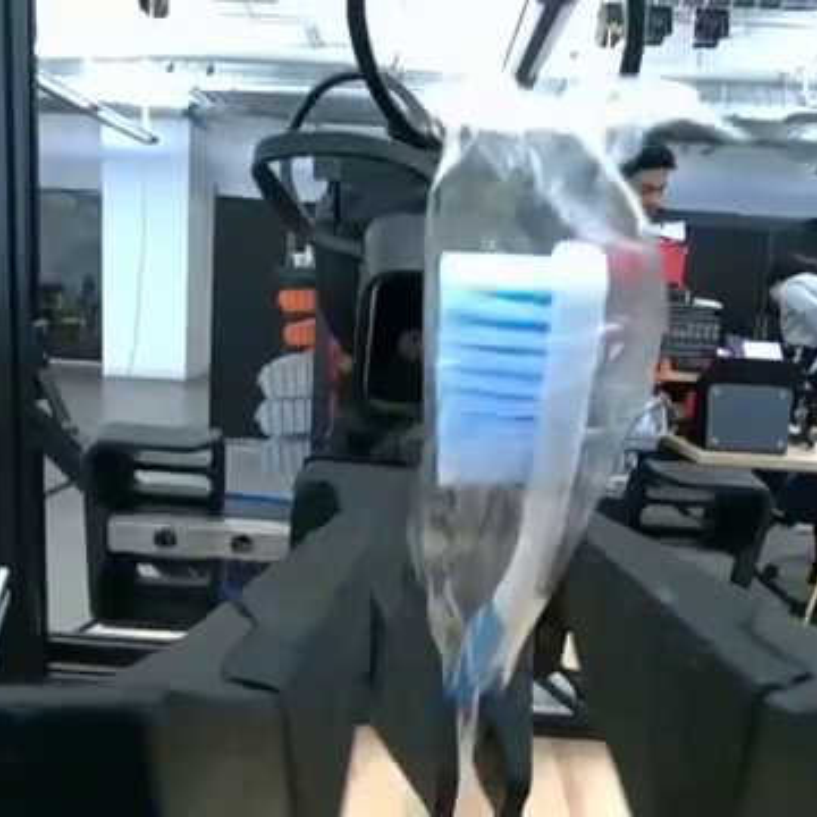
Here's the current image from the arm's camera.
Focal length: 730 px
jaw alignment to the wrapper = 0.3 inches to the right, 1.6 inches up
